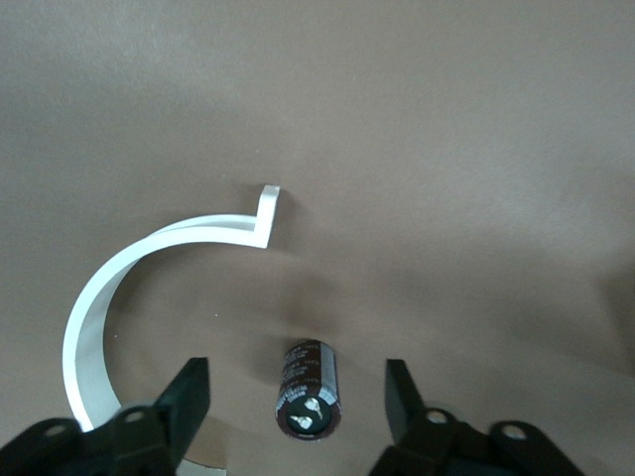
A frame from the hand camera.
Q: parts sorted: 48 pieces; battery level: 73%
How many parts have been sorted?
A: 48 pieces
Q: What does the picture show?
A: A robot gripper's two black fingers are over a plain greyish-brown surface with a small dark cylinder and a white curved piece on it.
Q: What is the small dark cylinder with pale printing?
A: An electrolytic capacitor
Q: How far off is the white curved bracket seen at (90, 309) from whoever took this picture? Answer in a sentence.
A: That's 18 cm.
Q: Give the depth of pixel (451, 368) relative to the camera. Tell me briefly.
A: Approximately 21 cm.
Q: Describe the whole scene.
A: Two black gripper fingers reach in from the bottom of the view over a plain greyish-brown surface. A dark cylindrical component with pale printing lies between them, and a white curved strip with a bent end is on the left. The rest of the surface is empty apart from soft shadows.
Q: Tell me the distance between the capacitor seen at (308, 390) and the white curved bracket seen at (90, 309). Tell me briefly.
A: ~11 cm
